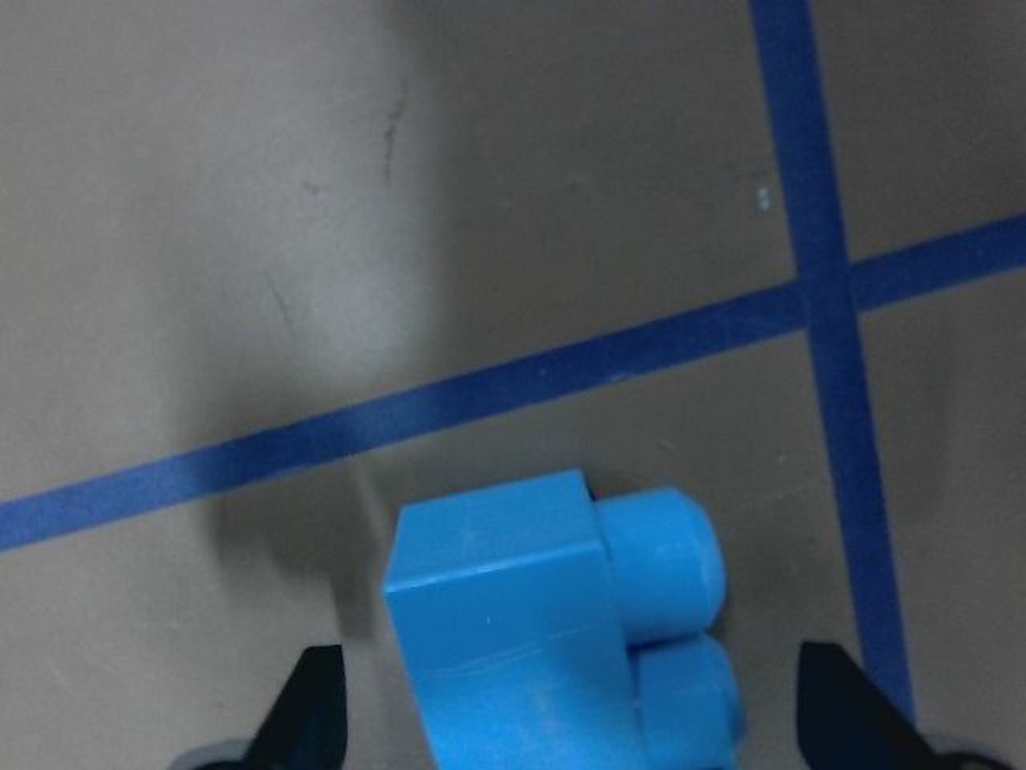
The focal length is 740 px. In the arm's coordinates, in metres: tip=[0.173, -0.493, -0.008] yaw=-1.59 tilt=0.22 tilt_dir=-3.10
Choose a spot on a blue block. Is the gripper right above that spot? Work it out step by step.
Blue block: pixel (529, 589)
Spot straight below the gripper: (573, 647)
Offset right in the picture ≈ -0.011 m
Offset up in the picture ≈ 0.038 m
Picture right, in the arm's axes = (cos(yaw), sin(yaw)) = (cos(-1.59), sin(-1.59)) = (-0.019, -1.000)
Picture up, in the arm's axes = (-sin(yaw), cos(yaw)) = (1.000, -0.019)
Move = offset right × picture right + offset up × picture up = -0.011 × (-0.019, -1.000) + 0.038 × (1.000, -0.019) = (0.038, 0.010) m
Goal = tip + move = (0.173, -0.493) + (0.038, 0.010) = (0.211, -0.483) m
Length of the move = √(0.038² + 0.010²) = 0.039 m
Lined up (within 0.02 m)? 0.039 ≥ 0.02, so no
